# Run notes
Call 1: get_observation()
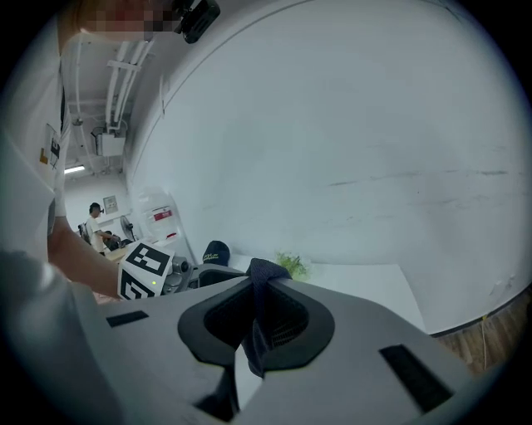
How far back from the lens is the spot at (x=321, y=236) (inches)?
About 18.9 in
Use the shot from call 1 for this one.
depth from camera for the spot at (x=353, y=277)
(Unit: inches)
About 13.8 in
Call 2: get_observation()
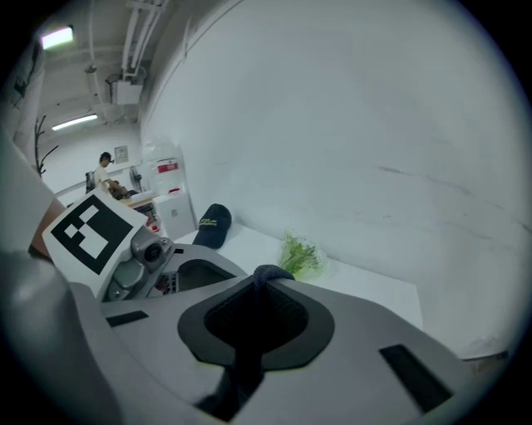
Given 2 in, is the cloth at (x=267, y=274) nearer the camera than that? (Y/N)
N
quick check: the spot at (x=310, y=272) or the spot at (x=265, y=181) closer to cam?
The spot at (x=310, y=272)
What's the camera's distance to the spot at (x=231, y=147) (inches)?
About 21.8 in
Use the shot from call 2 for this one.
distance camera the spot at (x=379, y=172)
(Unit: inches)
About 10.3 in
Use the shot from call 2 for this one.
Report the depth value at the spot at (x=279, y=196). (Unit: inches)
About 18.8 in
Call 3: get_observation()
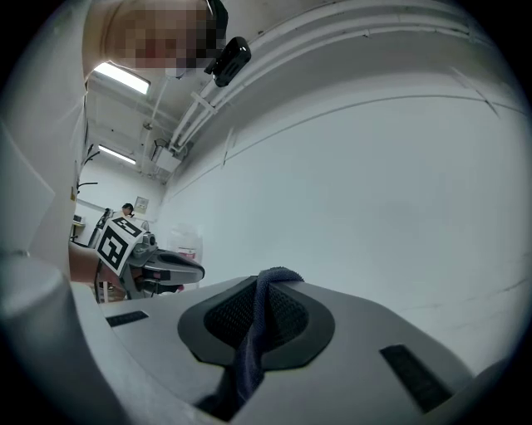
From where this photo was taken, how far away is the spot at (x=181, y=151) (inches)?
About 93.3 in
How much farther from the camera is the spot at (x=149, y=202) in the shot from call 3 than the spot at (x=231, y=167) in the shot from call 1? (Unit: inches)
108.2 in
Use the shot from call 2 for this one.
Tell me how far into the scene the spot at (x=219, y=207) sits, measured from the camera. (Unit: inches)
About 22.9 in
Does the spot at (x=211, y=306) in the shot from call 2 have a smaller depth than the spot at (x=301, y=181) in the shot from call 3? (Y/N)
Y
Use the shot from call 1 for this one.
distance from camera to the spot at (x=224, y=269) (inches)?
About 9.0 in
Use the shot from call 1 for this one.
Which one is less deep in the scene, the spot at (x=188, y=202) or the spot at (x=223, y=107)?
The spot at (x=223, y=107)
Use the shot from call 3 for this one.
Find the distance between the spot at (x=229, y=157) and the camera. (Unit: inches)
About 50.1 in
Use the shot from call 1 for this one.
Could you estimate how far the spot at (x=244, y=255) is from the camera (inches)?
About 27.9 in
